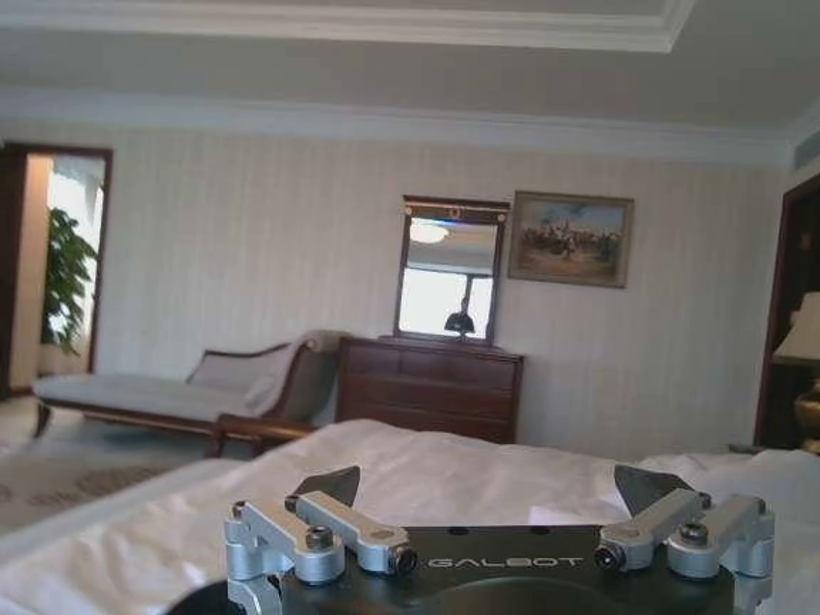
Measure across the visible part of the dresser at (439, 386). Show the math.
Real span ~ 109.5 cm
Endpoints: (340, 373), (519, 398)
Span in pixels = sqrt((519 - 340)**2 + (398 - 373)**2) = 181 px
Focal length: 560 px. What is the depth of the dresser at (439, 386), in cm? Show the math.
Depth = focal length * real span / span in pixels = 560 * 109.5 / 181 = 338.8 cm
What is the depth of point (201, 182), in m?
3.96
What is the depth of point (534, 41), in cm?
275.2
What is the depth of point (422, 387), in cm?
336.0
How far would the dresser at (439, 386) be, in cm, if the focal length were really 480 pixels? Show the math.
Depth = focal length * real span / span in pixels = 480 * 109.5 / 181 = 290.4 cm
